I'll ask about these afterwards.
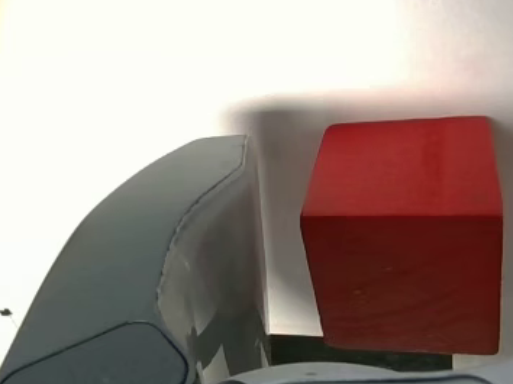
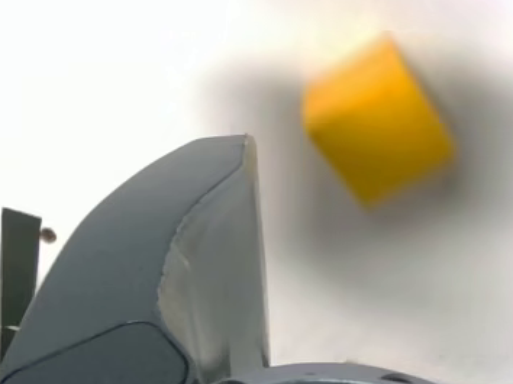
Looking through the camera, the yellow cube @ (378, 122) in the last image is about 19.5cm away.
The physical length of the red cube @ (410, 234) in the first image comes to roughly 5.5cm.
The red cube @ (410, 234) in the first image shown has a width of 4.0cm.
